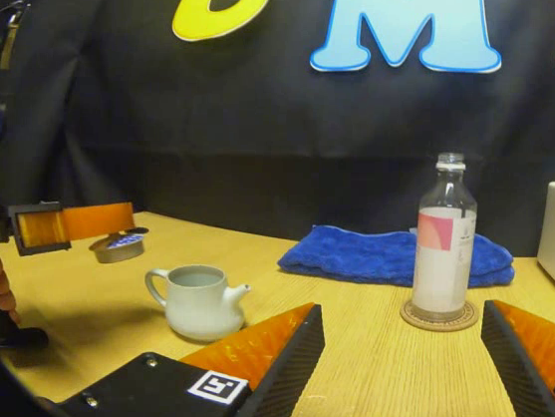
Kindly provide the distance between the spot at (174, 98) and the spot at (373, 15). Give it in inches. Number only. 19
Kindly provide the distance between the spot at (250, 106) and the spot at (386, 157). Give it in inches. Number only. 11
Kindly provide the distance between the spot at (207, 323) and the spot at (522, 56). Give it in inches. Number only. 26
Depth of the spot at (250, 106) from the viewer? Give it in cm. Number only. 60
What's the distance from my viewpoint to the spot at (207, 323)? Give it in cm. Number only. 27
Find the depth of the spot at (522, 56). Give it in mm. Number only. 381
